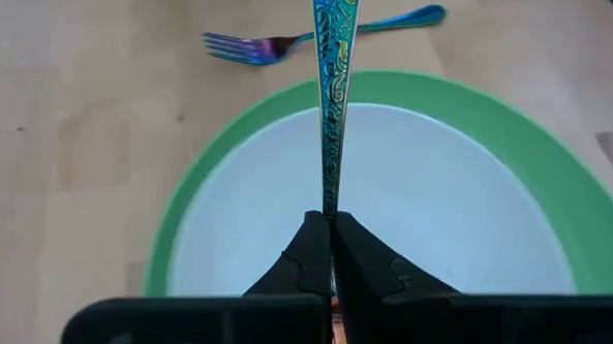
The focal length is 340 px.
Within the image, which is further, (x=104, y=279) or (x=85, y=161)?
(x=85, y=161)

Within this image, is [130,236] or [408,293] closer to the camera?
[408,293]

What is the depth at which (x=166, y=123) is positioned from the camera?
230mm

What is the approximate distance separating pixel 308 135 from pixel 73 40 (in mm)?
217

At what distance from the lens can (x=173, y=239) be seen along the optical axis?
16.3 centimetres

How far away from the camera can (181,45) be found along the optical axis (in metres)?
0.26

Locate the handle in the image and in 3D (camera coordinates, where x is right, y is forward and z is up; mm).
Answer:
(330, 75), at (6, 86, 25)

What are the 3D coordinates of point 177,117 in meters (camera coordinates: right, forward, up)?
(-0.091, 0.232, 0.038)

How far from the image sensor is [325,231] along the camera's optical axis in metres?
0.09

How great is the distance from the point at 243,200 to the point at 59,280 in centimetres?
12.5

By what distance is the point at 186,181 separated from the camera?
175mm

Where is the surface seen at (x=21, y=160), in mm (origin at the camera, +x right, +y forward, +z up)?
(-184, 210, 7)

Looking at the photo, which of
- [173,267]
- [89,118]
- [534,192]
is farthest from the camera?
[89,118]

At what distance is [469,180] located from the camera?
0.16 m

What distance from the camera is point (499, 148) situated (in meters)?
0.21

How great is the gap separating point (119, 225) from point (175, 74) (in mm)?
116

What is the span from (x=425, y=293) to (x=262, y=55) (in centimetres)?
23.5

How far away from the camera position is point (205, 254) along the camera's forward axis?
14.0 cm
